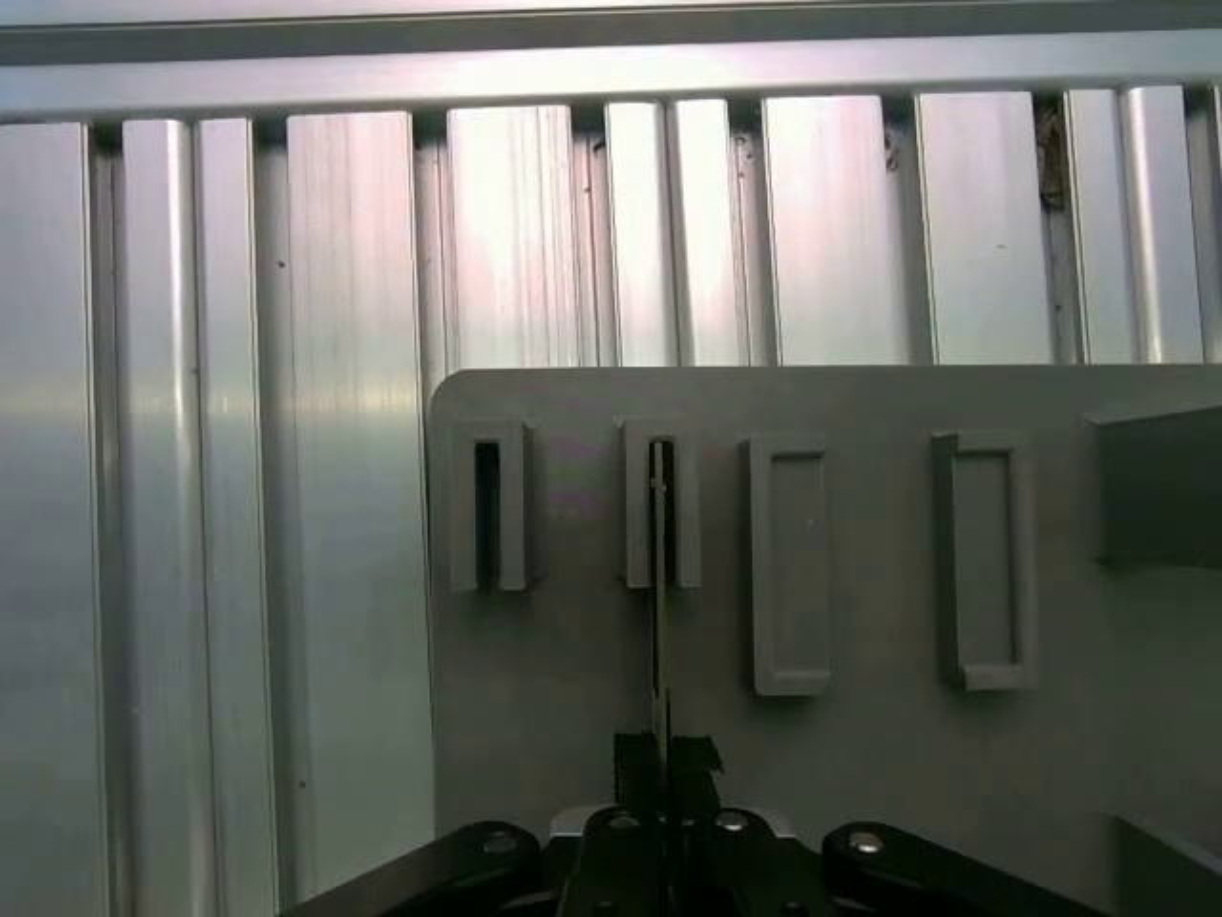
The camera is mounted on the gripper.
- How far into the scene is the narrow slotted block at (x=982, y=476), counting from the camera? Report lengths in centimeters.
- Approx. 17.2 cm
